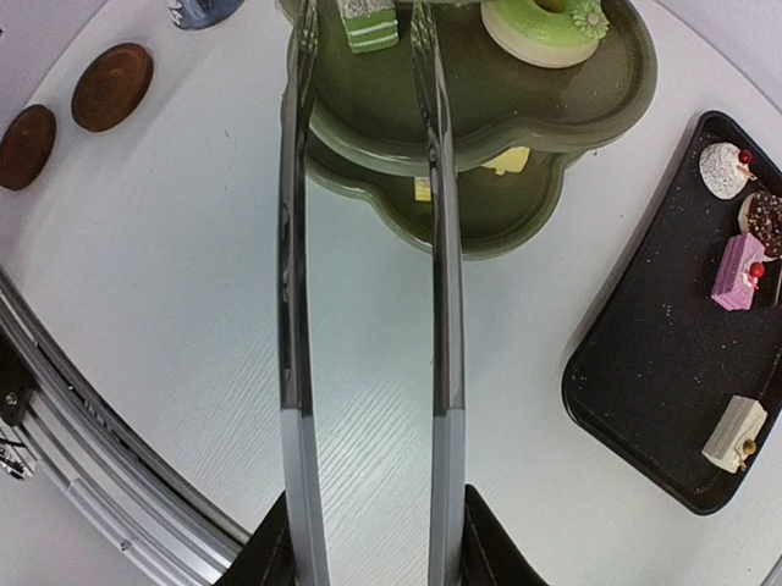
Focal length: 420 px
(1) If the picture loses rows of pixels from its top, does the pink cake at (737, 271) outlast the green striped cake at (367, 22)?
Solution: yes
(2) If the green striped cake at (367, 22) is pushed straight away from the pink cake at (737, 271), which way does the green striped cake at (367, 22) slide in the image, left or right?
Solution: left
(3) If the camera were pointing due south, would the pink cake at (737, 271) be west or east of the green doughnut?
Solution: west
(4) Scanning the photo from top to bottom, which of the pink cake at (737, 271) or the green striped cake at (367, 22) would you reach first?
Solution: the green striped cake
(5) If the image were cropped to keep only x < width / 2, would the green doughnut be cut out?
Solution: yes
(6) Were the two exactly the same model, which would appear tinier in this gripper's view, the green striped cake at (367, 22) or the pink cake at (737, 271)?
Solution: the pink cake
